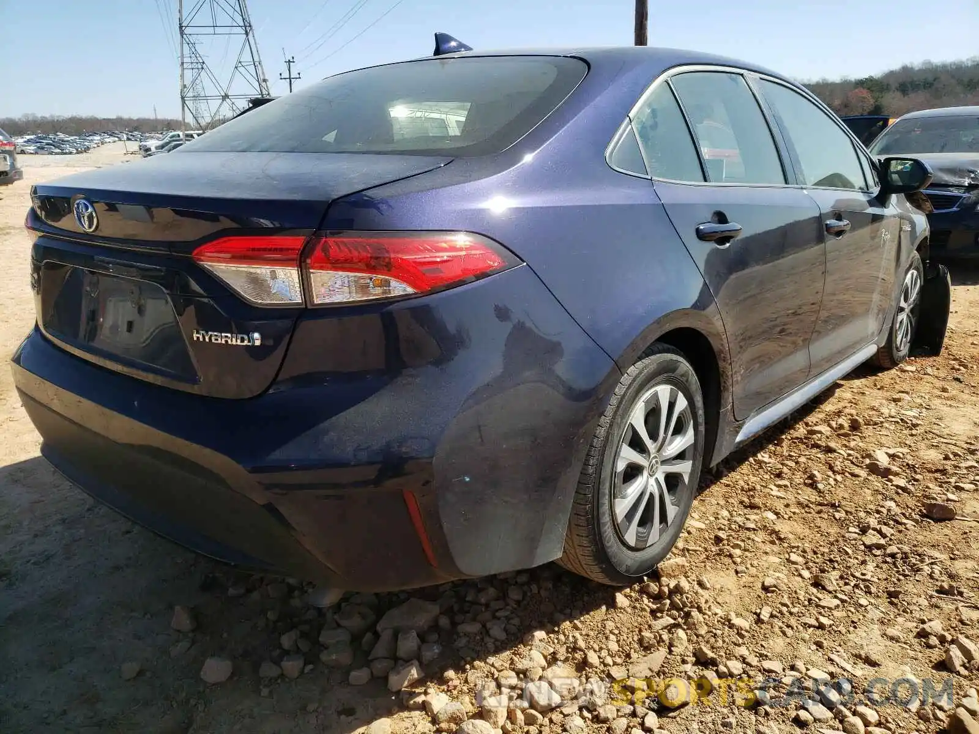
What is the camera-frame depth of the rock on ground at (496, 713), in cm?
184.6
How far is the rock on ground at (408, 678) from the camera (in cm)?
197.6
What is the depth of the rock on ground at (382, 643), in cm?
207.4
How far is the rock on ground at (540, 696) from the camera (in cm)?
189.3
